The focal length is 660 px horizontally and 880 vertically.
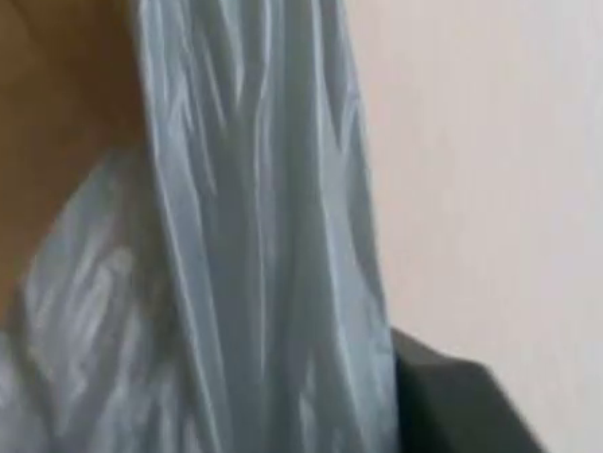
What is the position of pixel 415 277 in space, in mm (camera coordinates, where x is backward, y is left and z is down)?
(-343, -56, 20)

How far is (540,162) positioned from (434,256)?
0.064 m

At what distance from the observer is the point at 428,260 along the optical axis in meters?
0.344

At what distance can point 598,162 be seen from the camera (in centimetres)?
35.2

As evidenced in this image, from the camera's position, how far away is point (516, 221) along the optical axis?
34.7 centimetres

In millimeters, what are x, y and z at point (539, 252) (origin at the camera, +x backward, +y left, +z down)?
(-341, -114, 11)

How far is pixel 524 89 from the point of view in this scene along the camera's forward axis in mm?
365

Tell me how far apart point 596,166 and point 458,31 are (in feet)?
0.286

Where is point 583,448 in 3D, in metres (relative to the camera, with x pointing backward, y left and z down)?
(-0.315, -0.127, 0.077)

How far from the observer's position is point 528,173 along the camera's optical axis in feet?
1.158

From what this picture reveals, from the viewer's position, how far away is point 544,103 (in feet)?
1.190

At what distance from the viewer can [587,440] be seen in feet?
1.036

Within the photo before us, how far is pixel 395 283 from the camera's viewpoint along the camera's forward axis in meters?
0.343

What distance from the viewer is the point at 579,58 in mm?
368
